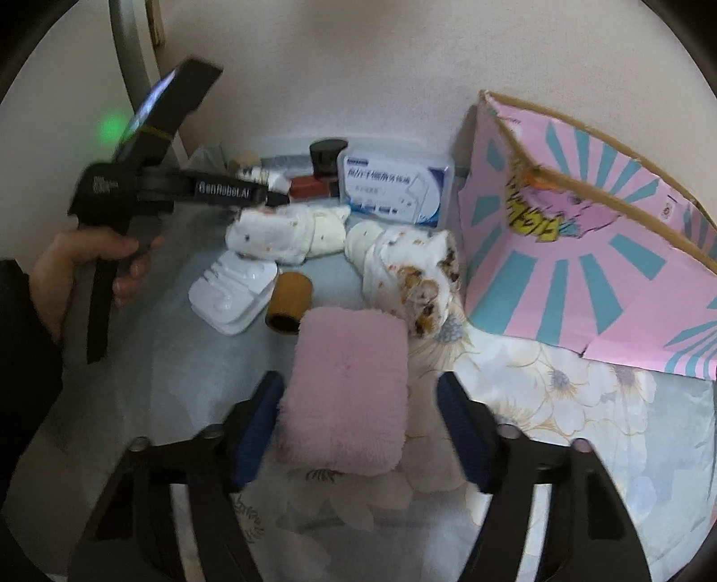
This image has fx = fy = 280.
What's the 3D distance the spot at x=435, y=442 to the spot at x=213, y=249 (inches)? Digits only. 8.2
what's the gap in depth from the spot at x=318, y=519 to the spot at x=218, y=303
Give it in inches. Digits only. 2.0
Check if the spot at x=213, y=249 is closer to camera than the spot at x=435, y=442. nope
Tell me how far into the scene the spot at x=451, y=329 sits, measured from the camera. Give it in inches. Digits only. 5.6
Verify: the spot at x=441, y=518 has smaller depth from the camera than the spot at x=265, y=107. yep
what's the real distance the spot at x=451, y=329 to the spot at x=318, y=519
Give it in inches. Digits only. 4.7
